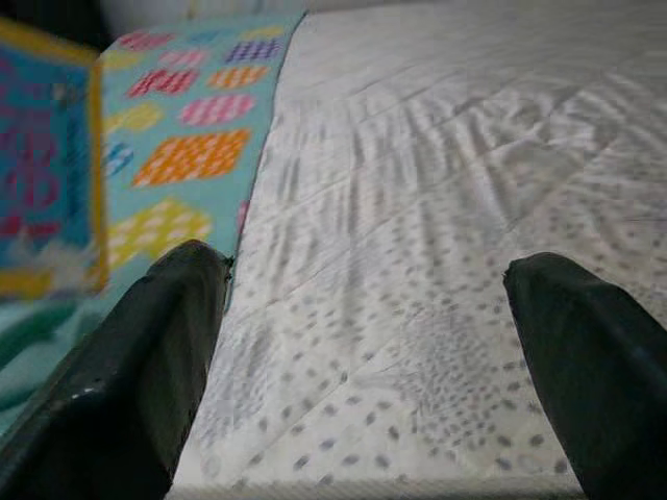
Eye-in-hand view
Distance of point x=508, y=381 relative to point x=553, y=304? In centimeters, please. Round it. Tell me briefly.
Straight line: 20 centimeters.
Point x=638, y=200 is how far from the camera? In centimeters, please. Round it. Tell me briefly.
Point x=638, y=200 sits about 38 centimeters away.
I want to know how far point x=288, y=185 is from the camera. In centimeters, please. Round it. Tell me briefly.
It's roughly 47 centimeters from the lens.
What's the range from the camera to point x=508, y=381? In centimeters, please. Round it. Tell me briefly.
Depth: 25 centimeters.
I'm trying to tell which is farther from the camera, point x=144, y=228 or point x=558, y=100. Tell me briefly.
Point x=558, y=100 is further away.
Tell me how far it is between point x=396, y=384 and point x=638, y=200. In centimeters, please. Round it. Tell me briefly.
It's about 29 centimeters.
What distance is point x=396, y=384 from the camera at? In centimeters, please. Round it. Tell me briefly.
26 centimeters from the camera.
